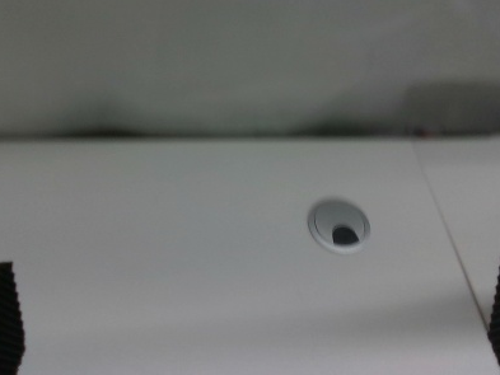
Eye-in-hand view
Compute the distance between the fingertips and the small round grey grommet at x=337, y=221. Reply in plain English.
I estimate 41cm.
